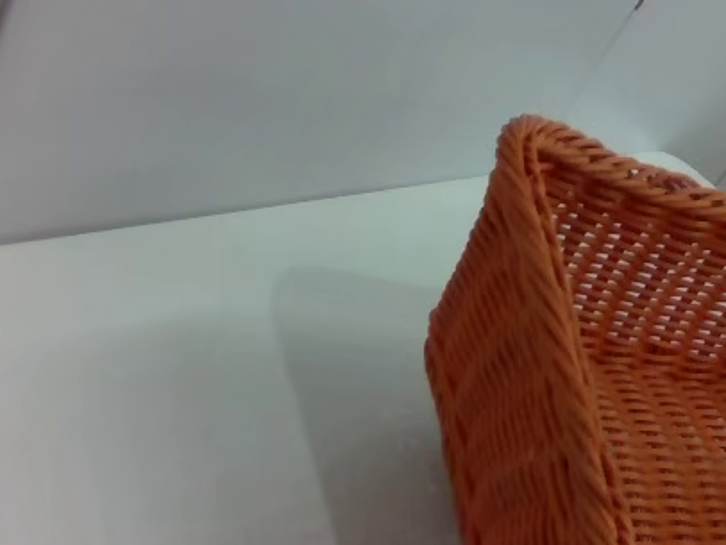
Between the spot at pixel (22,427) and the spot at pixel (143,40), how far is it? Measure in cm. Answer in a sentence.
The vector from the spot at pixel (143,40) to the spot at pixel (22,427) has a length of 13.1 cm.
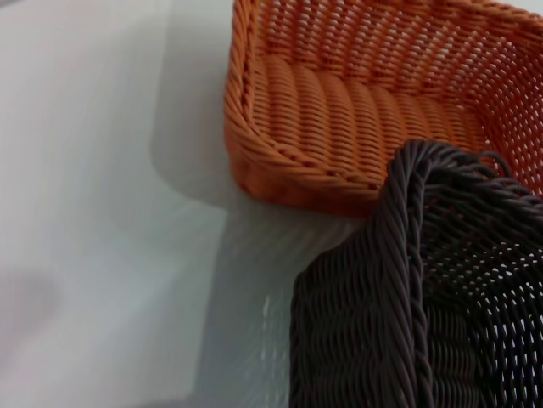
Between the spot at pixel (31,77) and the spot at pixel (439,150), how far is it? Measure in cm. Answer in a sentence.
The vector from the spot at pixel (439,150) to the spot at pixel (31,77) has a length of 25.4 cm.
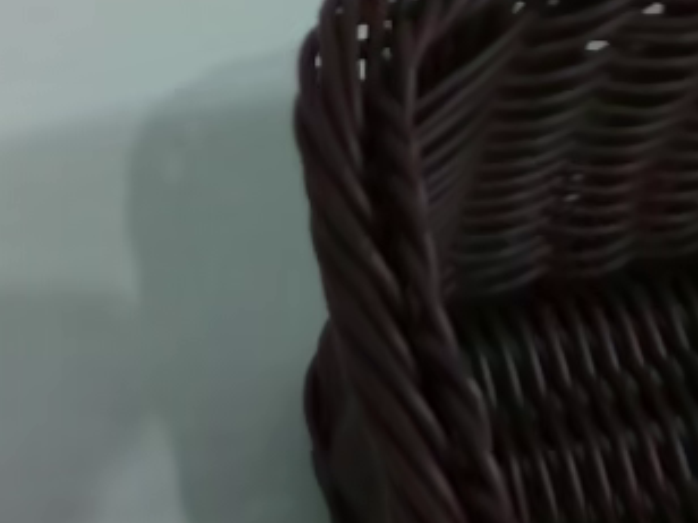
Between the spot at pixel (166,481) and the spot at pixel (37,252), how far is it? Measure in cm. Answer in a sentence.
The vector from the spot at pixel (37,252) to the spot at pixel (166,481) has a length of 5.6 cm.
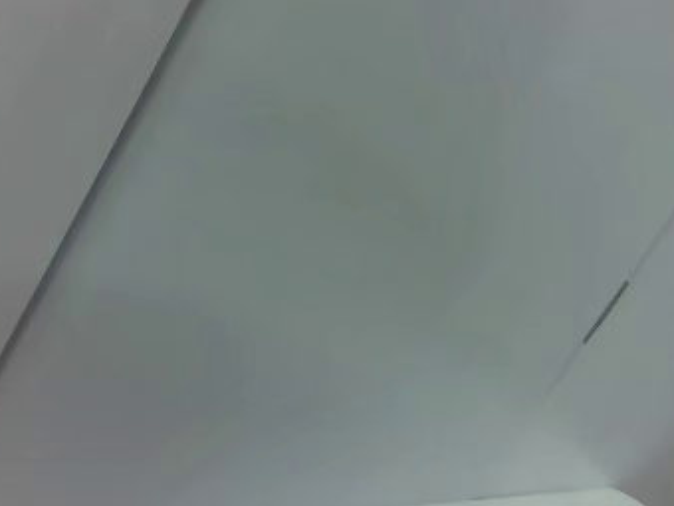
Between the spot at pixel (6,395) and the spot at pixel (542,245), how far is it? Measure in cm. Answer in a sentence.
The vector from the spot at pixel (542,245) to the spot at pixel (6,395) has a length of 28.1 cm.
